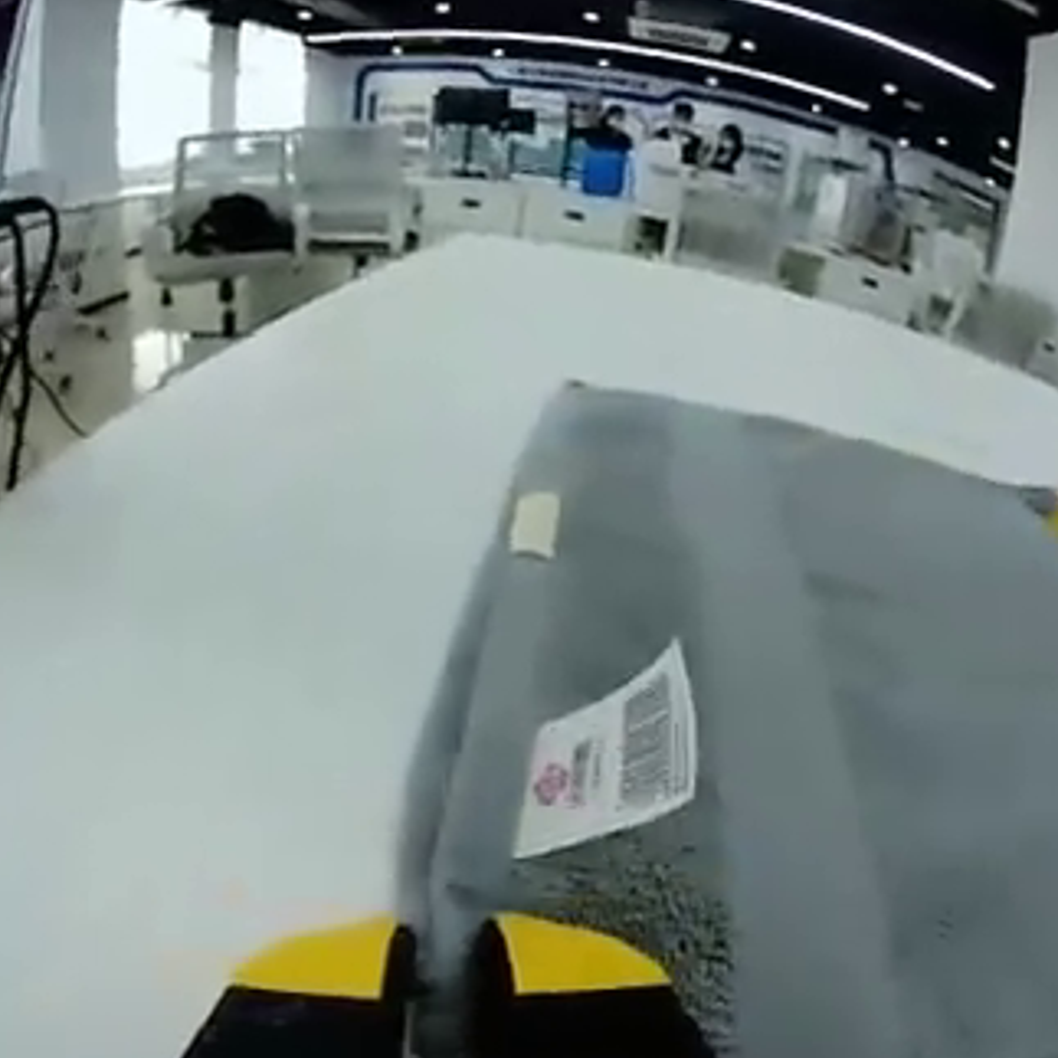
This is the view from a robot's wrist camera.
Any idea how wide the white label at (610, 768) is?
0.044 metres.
